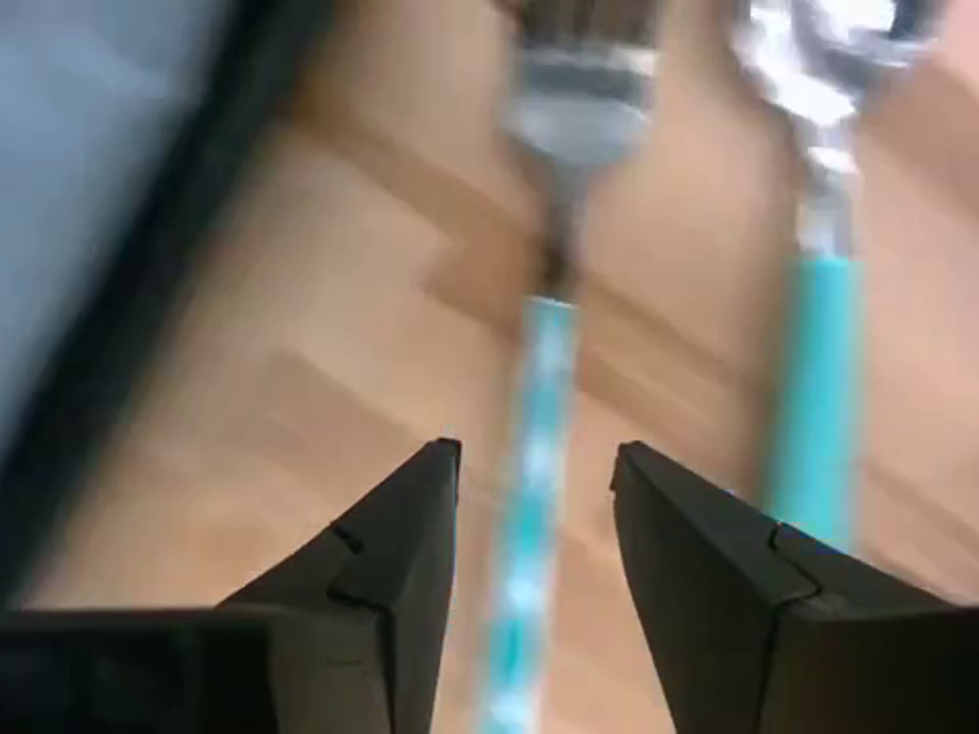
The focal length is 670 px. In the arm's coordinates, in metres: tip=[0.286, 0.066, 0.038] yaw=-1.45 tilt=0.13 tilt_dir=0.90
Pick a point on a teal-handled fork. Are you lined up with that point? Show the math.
Teal-handled fork: pixel (539, 388)
Spot straight below the gripper: (553, 381)
Gap right in the image: about -0.003 m
Gap up in the image: about -0.002 m
Image right, in the arm's axes = (cos(yaw), sin(yaw)) = (cos(-1.45), sin(-1.45)) = (0.121, -0.993)
Image up, in the arm's axes = (-sin(yaw), cos(yaw)) = (0.993, 0.121)
Move = gap right * image right + gap up * image up = -0.003 * (0.121, -0.993) + (-0.002) * (0.993, 0.121) = (-0.002, 0.003) m
New position = tip + move = (0.286, 0.066) + (-0.002, 0.003) = (0.284, 0.069) m
Length of the move = sqrt((-0.002)^2 + 0.003^2) = 0.004 m
Lined up (within 0.02 m)? 0.004 < 0.02, so yes
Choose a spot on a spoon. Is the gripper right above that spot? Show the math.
Spoon: pixel (816, 204)
Spot straight below the gripper: (553, 381)
Gap right in the image: about 0.063 m
Gap up in the image: about 0.043 m
Image right, in the arm's axes = (cos(yaw), sin(yaw)) = (cos(-1.45), sin(-1.45)) = (0.121, -0.993)
Image up, in the arm's axes = (-sin(yaw), cos(yaw)) = (0.993, 0.121)
Move = gap right * image right + gap up * image up = 0.063 * (0.121, -0.993) + 0.043 * (0.993, 0.121) = (0.050, -0.057) m
New position = tip + move = (0.286, 0.066) + (0.050, -0.057) = (0.336, 0.009) m
Length of the move = sqrt(0.050^2 + (-0.057)^2) = 0.076 m
Lined up (within 0.02 m)? 0.076 >= 0.02, so no
